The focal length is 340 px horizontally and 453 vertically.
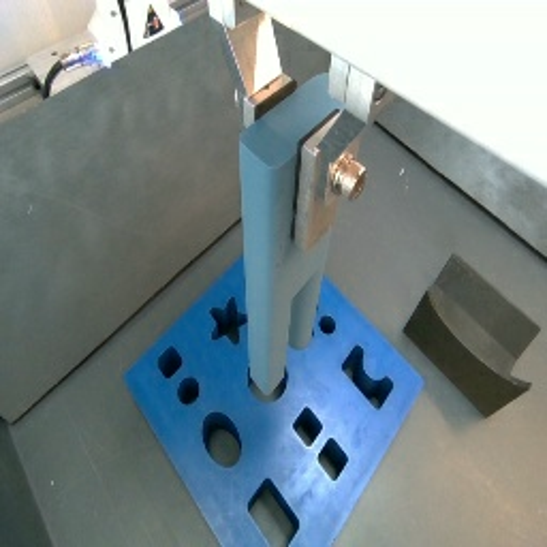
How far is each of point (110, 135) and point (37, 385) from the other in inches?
9.24

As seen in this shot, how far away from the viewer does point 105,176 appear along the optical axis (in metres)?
0.399

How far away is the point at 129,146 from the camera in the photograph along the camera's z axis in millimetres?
411

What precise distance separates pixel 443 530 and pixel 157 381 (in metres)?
0.319

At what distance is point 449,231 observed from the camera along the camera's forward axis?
0.513 m

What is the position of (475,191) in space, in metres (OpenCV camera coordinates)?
(0.334, -0.102, 0.532)

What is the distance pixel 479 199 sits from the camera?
53.0 centimetres

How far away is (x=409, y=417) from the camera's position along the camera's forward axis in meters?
0.390

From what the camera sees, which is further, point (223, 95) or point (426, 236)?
point (426, 236)

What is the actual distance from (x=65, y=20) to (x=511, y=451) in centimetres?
85.9

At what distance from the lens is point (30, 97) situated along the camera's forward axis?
1.975 ft

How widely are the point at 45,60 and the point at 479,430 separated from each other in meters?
0.801

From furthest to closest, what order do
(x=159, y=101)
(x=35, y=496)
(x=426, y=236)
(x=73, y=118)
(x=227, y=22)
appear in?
(x=426, y=236)
(x=159, y=101)
(x=73, y=118)
(x=35, y=496)
(x=227, y=22)

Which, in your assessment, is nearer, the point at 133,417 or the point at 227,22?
the point at 227,22

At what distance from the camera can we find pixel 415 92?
74 mm

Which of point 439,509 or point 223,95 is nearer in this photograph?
point 439,509

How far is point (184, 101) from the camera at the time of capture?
44.3cm

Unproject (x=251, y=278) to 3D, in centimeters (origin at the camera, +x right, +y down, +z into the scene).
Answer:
(-0.8, 0.1, 16.6)

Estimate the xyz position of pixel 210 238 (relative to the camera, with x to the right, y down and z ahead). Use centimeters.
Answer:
(-8.1, -4.0, 47.8)

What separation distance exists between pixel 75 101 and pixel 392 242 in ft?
1.438

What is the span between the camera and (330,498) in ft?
1.007

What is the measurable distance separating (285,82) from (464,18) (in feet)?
0.267

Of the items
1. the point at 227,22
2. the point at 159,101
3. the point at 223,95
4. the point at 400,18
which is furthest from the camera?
the point at 223,95
